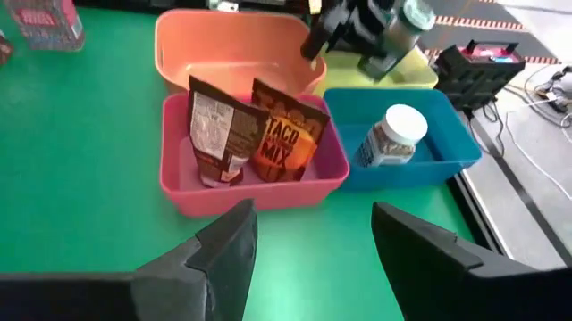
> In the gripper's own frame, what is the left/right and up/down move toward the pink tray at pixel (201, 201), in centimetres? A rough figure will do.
10 centimetres to the left, 7 centimetres down
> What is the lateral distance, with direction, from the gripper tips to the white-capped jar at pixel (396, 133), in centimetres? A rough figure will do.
9 centimetres to the right
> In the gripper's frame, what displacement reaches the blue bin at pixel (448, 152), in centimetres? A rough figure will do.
21 centimetres to the right, 7 centimetres down, 29 centimetres forward
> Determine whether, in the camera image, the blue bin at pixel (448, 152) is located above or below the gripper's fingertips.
above
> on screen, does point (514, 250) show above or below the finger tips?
below
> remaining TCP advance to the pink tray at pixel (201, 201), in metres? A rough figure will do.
0.15 metres
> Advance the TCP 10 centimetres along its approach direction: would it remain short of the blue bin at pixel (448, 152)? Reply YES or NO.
YES
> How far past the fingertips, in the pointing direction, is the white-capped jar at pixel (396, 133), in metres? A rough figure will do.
0.18 metres
